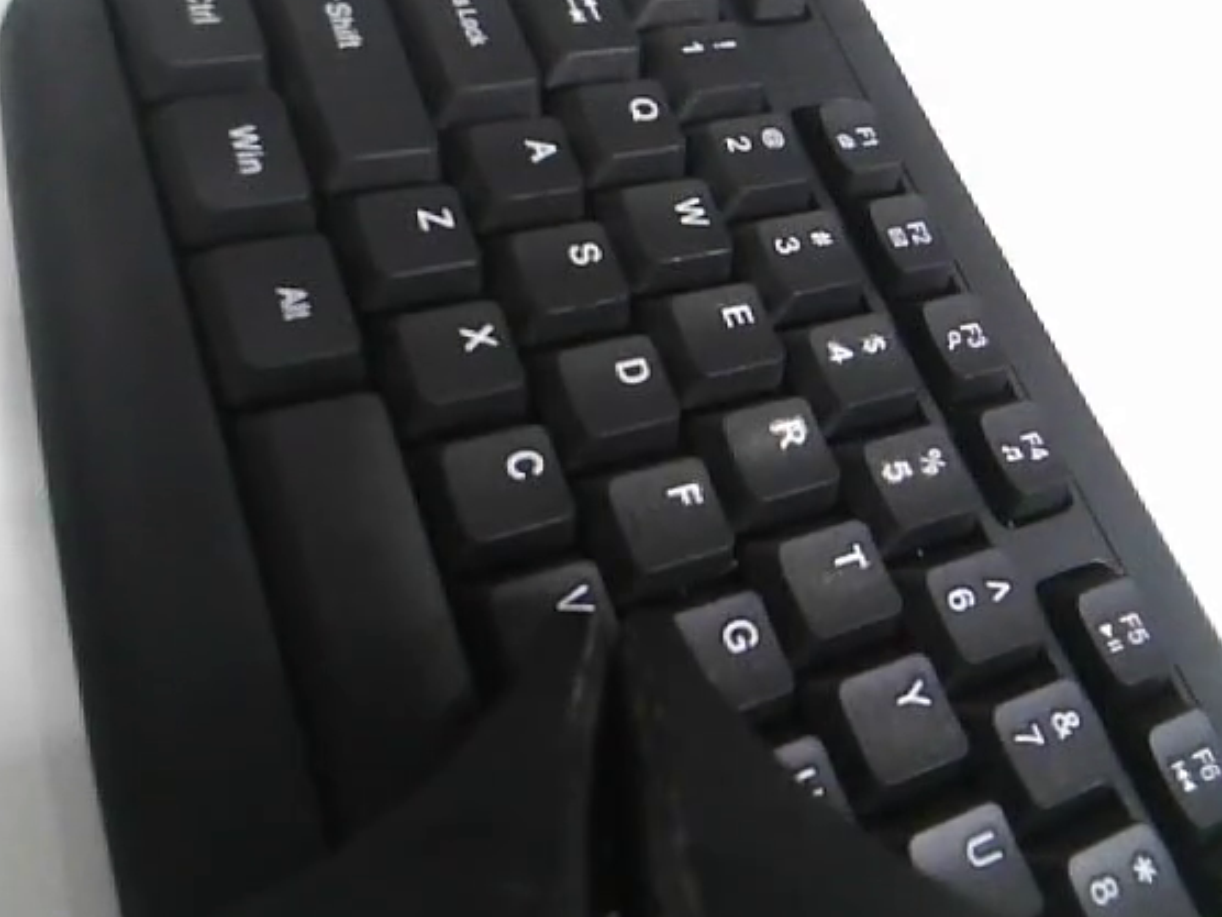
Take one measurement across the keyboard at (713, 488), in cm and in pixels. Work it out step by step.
Real size ≈ 15.0 cm
Edge pixels: (51, 488), (1130, 488)
Size in the image = 1130 − 51 = 1079 px
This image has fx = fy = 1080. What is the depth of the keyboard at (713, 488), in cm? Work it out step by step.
Distance = focal length × real size ÷ size in the image = 1080 × 15.0 ÷ 1079 = 15.0 cm
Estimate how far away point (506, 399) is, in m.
0.140
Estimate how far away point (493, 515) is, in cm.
13.2
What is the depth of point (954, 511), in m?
0.151
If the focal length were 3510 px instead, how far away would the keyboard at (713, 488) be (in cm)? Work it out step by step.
Distance = focal length × real size ÷ size in the image = 3510 × 15.0 ÷ 1079 = 48.8 cm
